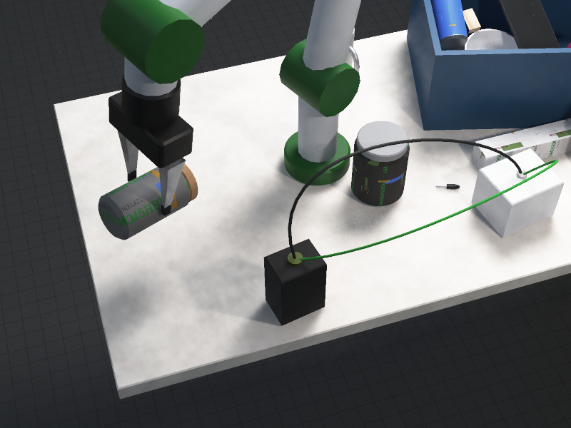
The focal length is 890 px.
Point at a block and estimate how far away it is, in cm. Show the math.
Location: (471, 21)
Endpoints: (467, 9), (474, 31)
Size in pixels = √((474 - 467)² + (31 - 9)²) = 23 px
Real size ≈ 4.4 cm
Depth = focal length × real size / size in pixels = 890 × 4.4 / 23 = 170.3 cm
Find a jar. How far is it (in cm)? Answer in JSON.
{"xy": [380, 164], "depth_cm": 138.0}
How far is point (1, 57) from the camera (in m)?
2.869
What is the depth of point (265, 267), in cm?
127.2
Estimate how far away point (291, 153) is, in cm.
149.0
